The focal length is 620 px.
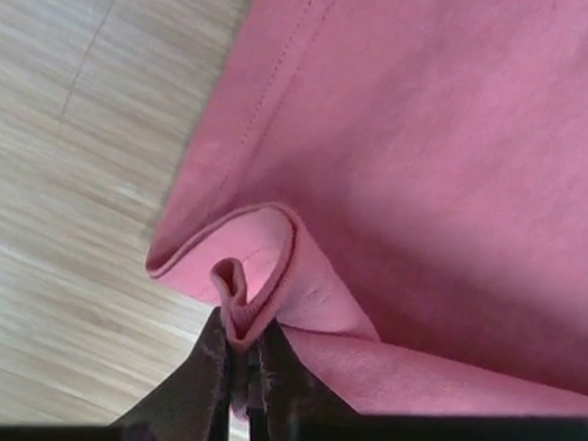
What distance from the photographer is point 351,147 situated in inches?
7.21

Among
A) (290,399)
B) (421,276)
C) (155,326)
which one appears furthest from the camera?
(155,326)

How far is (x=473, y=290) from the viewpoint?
21.1 centimetres

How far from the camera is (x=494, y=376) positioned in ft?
0.711

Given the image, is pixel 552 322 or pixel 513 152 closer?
pixel 513 152

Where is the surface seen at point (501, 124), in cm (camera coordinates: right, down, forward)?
(5.8, -2.7, 17.6)

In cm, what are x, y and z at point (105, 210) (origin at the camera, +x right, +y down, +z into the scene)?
(-6.4, -0.3, 20.5)

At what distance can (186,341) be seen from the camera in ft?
0.786

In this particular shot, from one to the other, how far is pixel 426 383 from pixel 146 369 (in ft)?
0.382

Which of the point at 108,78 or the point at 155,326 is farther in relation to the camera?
the point at 155,326

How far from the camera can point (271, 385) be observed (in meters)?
0.095

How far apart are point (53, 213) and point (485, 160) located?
5.56 inches

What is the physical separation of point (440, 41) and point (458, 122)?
2.4 cm

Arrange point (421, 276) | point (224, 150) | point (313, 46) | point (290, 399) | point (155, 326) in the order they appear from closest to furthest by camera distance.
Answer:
1. point (290, 399)
2. point (313, 46)
3. point (224, 150)
4. point (421, 276)
5. point (155, 326)

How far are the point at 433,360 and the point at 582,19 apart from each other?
0.111 meters

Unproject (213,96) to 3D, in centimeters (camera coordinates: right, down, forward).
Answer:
(-2.3, -3.6, 17.8)

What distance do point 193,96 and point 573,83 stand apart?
104 millimetres

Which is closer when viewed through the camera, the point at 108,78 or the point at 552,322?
the point at 108,78

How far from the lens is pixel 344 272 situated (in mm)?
210

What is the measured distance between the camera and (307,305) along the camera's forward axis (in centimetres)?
18.2

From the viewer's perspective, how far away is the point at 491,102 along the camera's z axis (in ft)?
0.566

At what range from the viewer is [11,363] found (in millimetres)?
256

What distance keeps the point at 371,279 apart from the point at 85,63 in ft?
0.374
